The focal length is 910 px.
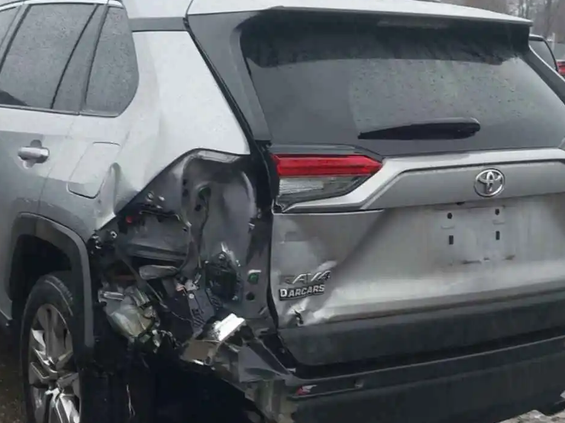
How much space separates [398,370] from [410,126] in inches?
30.7

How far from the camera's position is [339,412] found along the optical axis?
2807mm

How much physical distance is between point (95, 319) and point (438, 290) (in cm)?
116

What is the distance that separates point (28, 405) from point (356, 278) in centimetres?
167

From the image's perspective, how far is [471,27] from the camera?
339 centimetres

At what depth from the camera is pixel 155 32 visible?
3220mm

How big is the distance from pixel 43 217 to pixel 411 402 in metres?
1.54

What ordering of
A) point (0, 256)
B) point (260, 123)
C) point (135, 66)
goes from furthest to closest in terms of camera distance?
point (0, 256)
point (135, 66)
point (260, 123)

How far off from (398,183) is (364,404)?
0.69m

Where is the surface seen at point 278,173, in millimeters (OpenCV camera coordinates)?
(-12, -109, 2689)

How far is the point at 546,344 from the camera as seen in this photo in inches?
129

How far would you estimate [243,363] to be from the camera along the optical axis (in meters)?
2.72

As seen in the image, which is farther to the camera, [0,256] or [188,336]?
[0,256]

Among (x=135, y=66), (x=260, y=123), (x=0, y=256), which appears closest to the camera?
(x=260, y=123)

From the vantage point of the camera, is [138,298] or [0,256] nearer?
[138,298]

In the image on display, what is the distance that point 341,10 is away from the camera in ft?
9.92

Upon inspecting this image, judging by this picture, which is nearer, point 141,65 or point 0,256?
point 141,65

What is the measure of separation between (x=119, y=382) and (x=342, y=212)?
1.05 metres

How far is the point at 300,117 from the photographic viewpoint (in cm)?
284

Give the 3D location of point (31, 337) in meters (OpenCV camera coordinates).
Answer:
(-1.01, 0.51, 3.62)

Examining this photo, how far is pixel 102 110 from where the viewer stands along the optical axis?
3.39 m

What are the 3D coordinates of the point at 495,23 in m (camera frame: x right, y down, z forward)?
(0.78, -0.69, 3.44)

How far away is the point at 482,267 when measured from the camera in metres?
3.06
